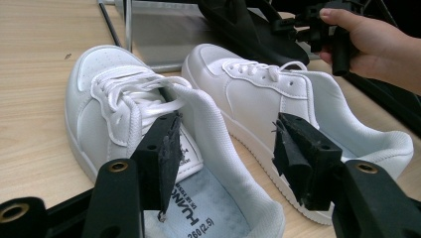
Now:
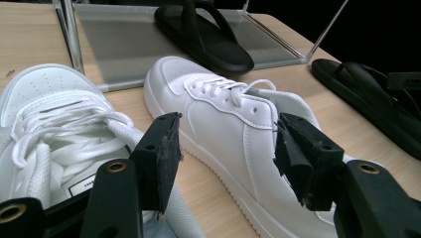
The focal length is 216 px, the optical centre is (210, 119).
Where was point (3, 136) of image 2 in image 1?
[82, 97]
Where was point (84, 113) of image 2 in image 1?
[148, 80]
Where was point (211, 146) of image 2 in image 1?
[247, 119]
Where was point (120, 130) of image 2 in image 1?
[183, 90]
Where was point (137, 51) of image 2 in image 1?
[172, 41]
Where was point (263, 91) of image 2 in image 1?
[296, 72]
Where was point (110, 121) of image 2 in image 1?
[174, 84]
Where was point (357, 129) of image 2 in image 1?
[380, 120]
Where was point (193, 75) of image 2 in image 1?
[229, 59]
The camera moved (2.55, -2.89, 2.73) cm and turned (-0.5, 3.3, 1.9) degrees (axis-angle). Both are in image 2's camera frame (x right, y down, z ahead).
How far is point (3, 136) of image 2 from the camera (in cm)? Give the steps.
Match in image 1: (82, 97)
Lens distortion: small
With the camera's turn undone = (82, 97) rotated by (0.5, -3.3, -1.9) degrees = (64, 99)
Shift in x = 64 - 3 = 61 px
Pixels from centre = 64 - 210 = -146 px
Depth = (focal length * move right - pixels from centre * move ahead) / shift = (216 * 2.55 - (-146) * 2.73) / 61 = (550.8 - (-398.58)) / 61 = 949.38 / 61 = 15.6 cm
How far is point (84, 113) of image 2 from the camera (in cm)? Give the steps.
Match in image 1: (148, 80)
Lens distortion: small
With the camera's turn undone = (148, 80) rotated by (0.5, -3.3, -1.9) degrees = (133, 80)
Shift in x = 133 - 84 = 49 px
Pixels from centre = 133 - 210 = -77 px
Depth = (focal length * move right - pixels from centre * move ahead) / shift = (216 * 2.55 - (-77) * 2.73) / 49 = (550.8 - (-210.21)) / 49 = 761.01 / 49 = 15.5 cm
